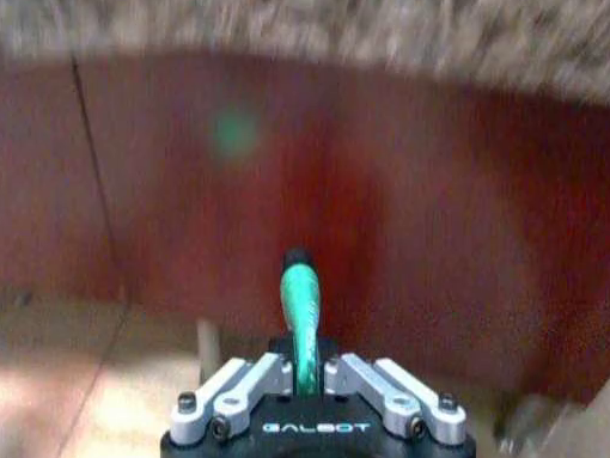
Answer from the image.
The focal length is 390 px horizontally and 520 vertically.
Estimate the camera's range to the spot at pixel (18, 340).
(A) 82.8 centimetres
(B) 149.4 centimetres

A

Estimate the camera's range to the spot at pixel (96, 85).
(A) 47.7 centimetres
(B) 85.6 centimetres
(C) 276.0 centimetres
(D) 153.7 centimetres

A

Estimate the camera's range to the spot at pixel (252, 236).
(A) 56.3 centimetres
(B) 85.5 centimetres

A

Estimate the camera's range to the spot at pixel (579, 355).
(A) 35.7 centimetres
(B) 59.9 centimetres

B

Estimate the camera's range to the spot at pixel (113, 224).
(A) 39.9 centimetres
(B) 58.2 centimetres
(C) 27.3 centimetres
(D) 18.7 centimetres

B

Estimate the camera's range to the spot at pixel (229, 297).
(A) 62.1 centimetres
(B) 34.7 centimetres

A

